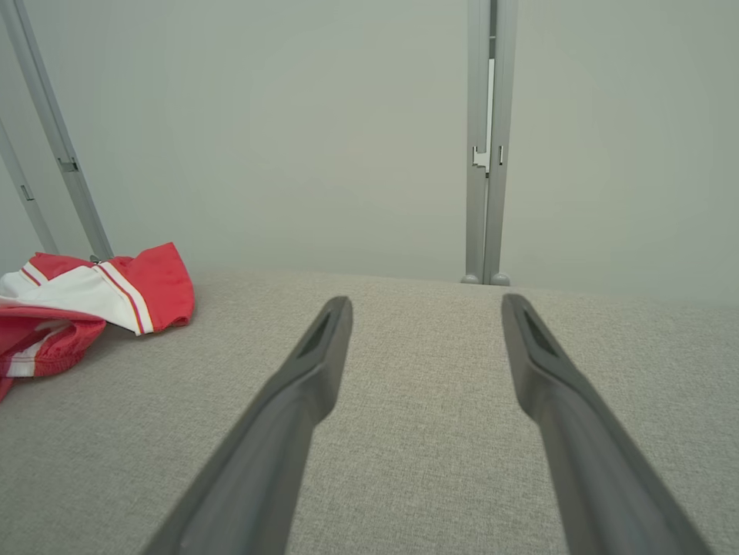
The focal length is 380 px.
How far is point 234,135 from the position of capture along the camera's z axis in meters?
0.80

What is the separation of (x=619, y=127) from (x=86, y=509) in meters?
0.79

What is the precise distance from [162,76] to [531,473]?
920 mm

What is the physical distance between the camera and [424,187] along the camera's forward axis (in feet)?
2.39

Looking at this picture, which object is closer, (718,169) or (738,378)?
(738,378)

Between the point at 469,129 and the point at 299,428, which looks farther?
the point at 469,129

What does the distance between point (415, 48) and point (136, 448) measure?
2.196ft

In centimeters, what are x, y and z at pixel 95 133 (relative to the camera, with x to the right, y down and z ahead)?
(-59.5, -31.1, 90.0)

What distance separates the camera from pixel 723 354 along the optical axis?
28.1 cm

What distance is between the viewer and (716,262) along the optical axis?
23.61 inches

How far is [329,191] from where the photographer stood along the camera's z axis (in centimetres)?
78.8

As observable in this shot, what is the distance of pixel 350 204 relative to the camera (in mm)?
786

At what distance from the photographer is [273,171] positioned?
80.8 centimetres

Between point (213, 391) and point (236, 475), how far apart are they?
272 millimetres

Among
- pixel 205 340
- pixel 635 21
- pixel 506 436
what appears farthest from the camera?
pixel 635 21

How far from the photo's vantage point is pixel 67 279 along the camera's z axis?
0.43 m

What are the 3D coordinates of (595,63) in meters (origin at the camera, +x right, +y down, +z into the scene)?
(0.355, -0.338, 0.572)

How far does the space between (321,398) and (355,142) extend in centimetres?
70.6

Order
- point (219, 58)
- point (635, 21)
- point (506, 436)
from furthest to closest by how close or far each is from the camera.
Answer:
point (219, 58) > point (635, 21) > point (506, 436)

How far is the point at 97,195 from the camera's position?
0.97m

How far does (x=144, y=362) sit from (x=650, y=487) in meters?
0.39

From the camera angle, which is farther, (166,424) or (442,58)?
(442,58)

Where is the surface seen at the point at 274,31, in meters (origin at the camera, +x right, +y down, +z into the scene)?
(-0.162, -0.426, 0.701)
